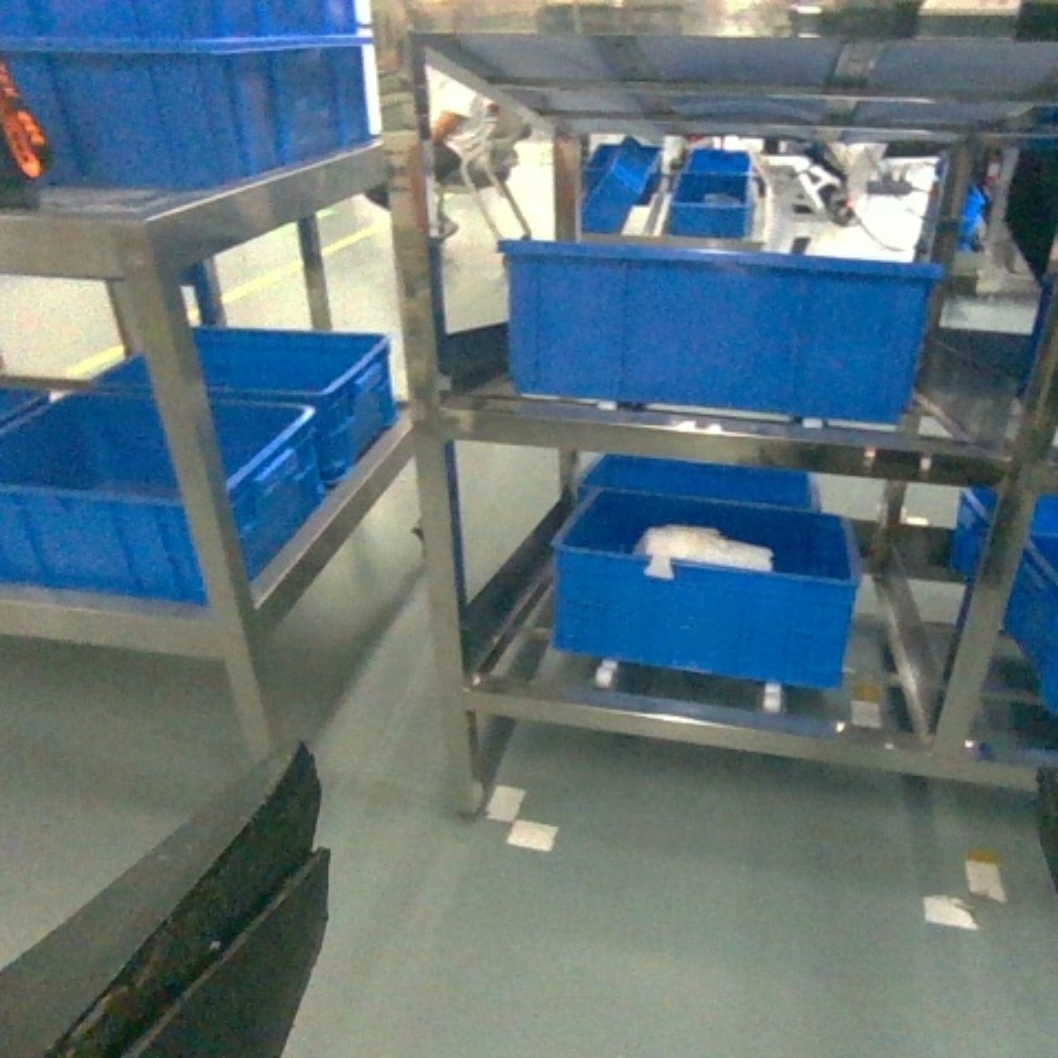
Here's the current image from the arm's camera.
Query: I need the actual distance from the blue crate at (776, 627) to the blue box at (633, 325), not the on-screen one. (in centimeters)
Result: 47.0 cm
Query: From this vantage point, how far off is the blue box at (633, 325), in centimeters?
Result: 100.2 cm
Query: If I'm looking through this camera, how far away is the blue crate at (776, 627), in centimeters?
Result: 122.8 cm
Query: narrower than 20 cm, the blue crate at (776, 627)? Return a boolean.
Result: false
